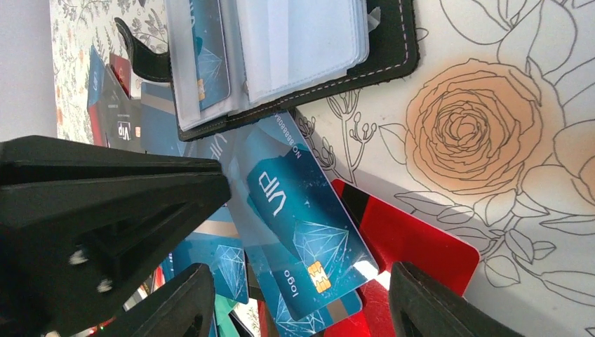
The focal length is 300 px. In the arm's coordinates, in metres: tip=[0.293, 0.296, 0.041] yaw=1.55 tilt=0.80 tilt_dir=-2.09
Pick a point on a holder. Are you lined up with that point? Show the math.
Holder: pixel (393, 42)
Spot straight below the gripper: (344, 259)
Error right in the picture ≈ 0.016 m
Error up in the picture ≈ 0.073 m
Picture right, in the arm's axes = (cos(yaw), sin(yaw)) = (cos(1.55), sin(1.55)) = (0.021, 1.000)
Picture up, in the arm's axes = (-sin(yaw), cos(yaw)) = (-1.000, 0.021)
Move = error right × picture right + error up × picture up = 0.016 × (0.021, 1.000) + 0.073 × (-1.000, 0.021) = (-0.073, 0.018) m
Target = tip + move = (0.293, 0.296) + (-0.073, 0.018) = (0.220, 0.314) m
Length of the move = √((-0.073)² + 0.018²) = 0.075 m
Lined up (within 0.02 m)? 0.075 ≥ 0.02, so no
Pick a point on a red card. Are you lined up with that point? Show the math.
Red card: pixel (414, 242)
Spot straight below the gripper: (344, 259)
Error right in the picture ≈ 0.025 m
Error up in the picture ≈ 0.011 m
Picture right, in the arm's axes = (cos(yaw), sin(yaw)) = (cos(1.55), sin(1.55)) = (0.021, 1.000)
Picture up, in the arm's axes = (-sin(yaw), cos(yaw)) = (-1.000, 0.021)
Move = error right × picture right + error up × picture up = 0.025 × (0.021, 1.000) + 0.011 × (-1.000, 0.021) = (-0.010, 0.025) m
Target = tip + move = (0.293, 0.296) + (-0.010, 0.025) = (0.283, 0.321) m
Length of the move = √((-0.010)² + 0.025²) = 0.027 m
Lined up (within 0.02 m)? 0.027 ≥ 0.02, so no
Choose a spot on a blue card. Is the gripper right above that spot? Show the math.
Blue card: pixel (309, 239)
Spot straight below the gripper: (344, 259)
Error right in the picture ≈ -0.018 m
Error up in the picture ≈ 0.004 m
Picture right, in the arm's axes = (cos(yaw), sin(yaw)) = (cos(1.55), sin(1.55)) = (0.021, 1.000)
Picture up, in the arm's axes = (-sin(yaw), cos(yaw)) = (-1.000, 0.021)
Move = error right × picture right + error up × picture up = -0.018 × (0.021, 1.000) + 0.004 × (-1.000, 0.021) = (-0.004, -0.018) m
Target = tip + move = (0.293, 0.296) + (-0.004, -0.018) = (0.289, 0.278) m
Length of the move = √((-0.004)² + (-0.018)²) = 0.018 m
Lined up (within 0.02 m)? 0.018 < 0.02, so yes
